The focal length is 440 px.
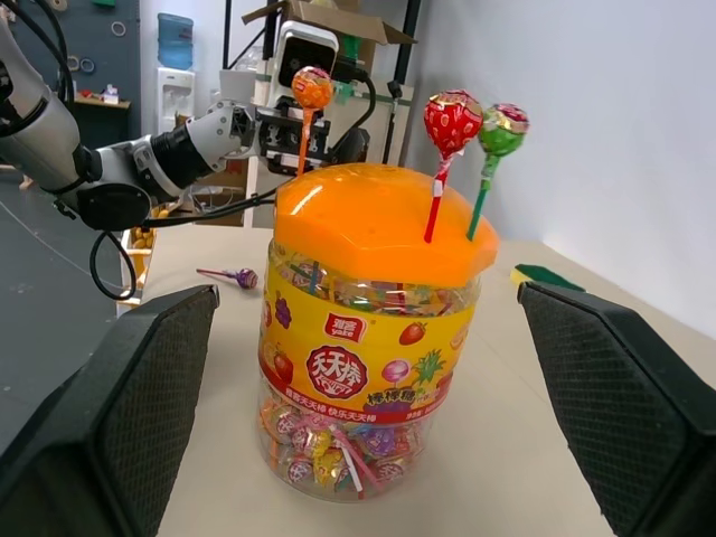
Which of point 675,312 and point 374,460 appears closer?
point 374,460

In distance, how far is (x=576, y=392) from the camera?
3.12 inches

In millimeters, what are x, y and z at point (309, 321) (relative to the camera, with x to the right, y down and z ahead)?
(-23, 30, 246)

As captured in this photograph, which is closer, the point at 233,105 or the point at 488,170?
the point at 488,170

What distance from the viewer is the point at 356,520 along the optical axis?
0.962 ft

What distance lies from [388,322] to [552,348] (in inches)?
5.81

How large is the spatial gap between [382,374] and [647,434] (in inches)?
7.60

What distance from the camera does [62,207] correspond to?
381 millimetres

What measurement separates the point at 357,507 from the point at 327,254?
0.188 metres

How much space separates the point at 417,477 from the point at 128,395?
316mm

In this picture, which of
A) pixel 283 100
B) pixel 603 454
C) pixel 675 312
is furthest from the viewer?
pixel 675 312

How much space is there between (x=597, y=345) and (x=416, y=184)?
20.1 cm

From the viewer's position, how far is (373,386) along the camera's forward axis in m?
0.253

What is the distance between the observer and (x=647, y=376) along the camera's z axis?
6.3 cm

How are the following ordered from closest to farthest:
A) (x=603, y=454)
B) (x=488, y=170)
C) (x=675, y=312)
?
(x=603, y=454)
(x=488, y=170)
(x=675, y=312)

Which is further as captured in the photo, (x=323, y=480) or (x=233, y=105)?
(x=233, y=105)

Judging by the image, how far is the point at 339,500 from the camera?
30.0 centimetres

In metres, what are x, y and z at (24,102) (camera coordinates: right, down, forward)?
(-0.231, -0.117, 0.307)

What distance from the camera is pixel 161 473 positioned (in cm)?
7.1

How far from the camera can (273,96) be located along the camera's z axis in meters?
0.364

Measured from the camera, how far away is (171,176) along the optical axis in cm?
41.0

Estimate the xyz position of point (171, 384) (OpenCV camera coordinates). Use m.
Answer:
(-0.031, 0.020, 0.076)
